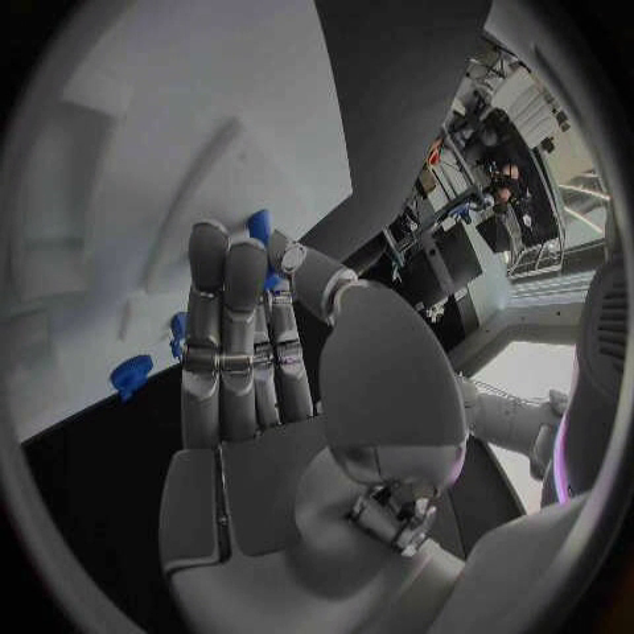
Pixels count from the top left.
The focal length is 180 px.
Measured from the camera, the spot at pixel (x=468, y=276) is 79.6 cm away.
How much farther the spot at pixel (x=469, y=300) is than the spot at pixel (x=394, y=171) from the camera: 204.4 cm.
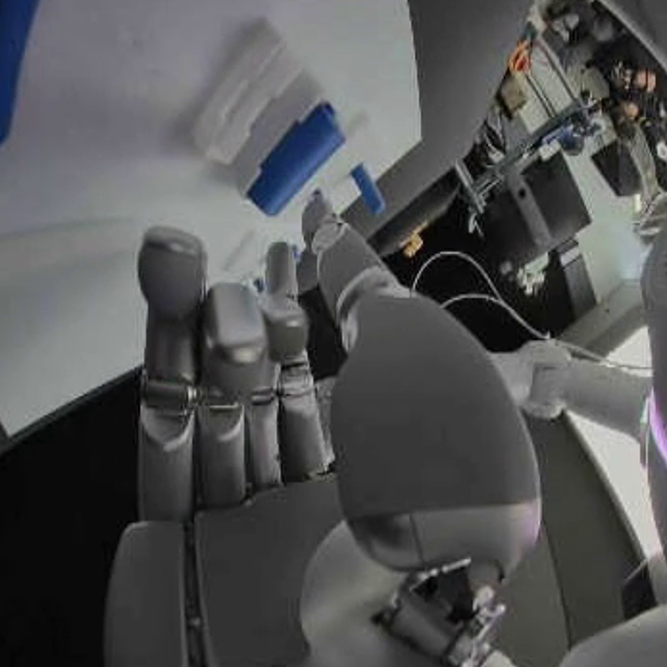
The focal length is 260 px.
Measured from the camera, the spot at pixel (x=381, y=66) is 13.1 cm away.
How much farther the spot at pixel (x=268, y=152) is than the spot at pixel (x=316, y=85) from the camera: 2.1 cm.
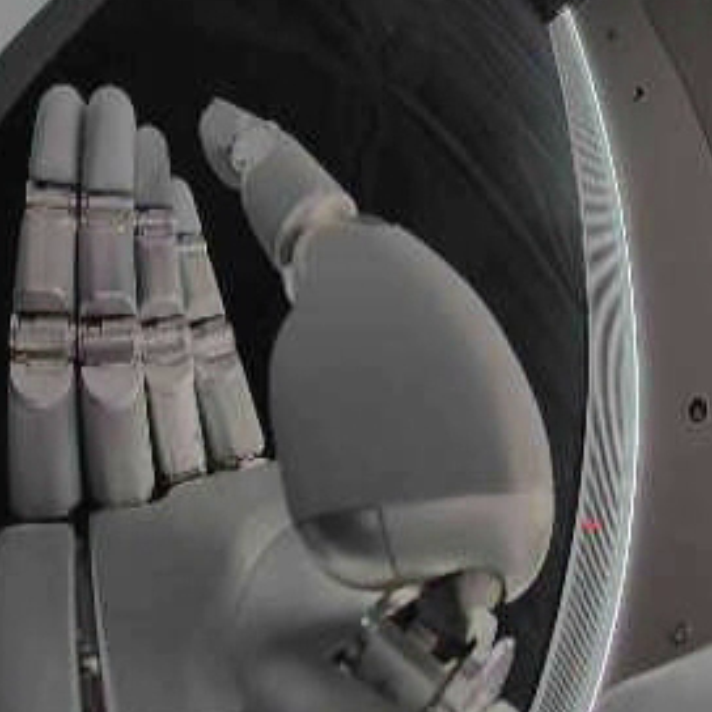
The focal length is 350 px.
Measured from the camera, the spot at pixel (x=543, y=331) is 127.6 cm away.
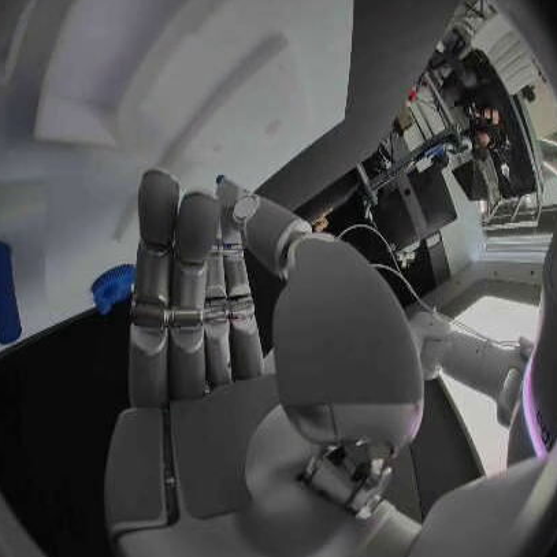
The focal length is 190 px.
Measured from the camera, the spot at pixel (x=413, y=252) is 179.0 cm away.
